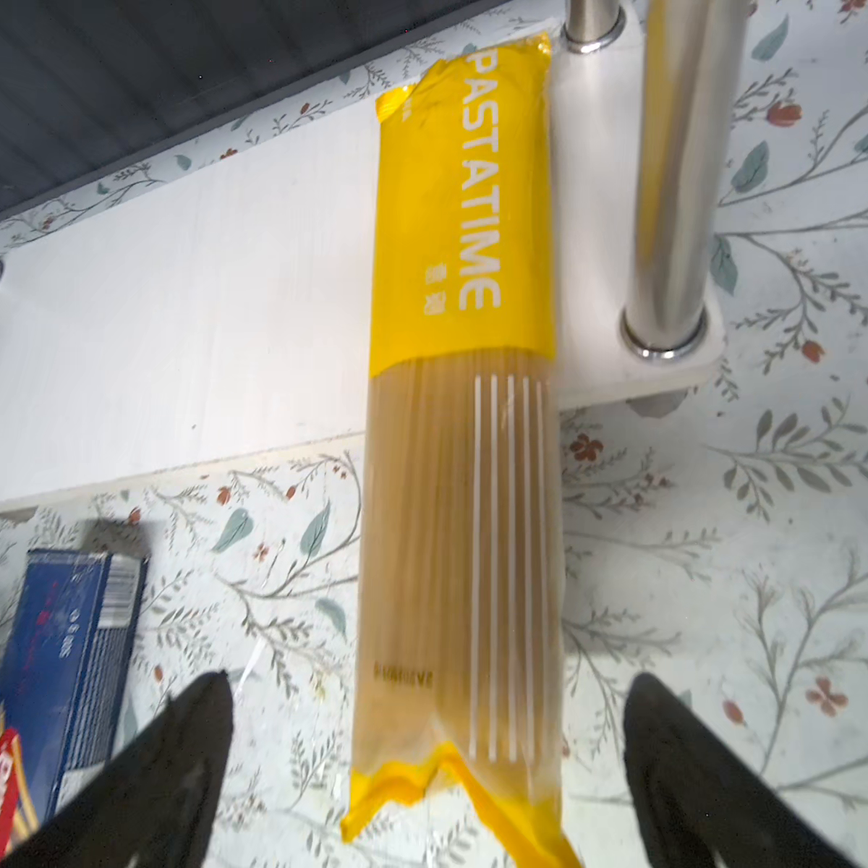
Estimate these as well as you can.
If someone accidentally deleted half the image and the narrow spaghetti box at (58, 688) vanished, which half went, right or left?
Answer: left
Drag the narrow spaghetti box at (58, 688) horizontally toward the nearest side edge of the frame. Which of its sides is at the back, left or right?
Answer: right
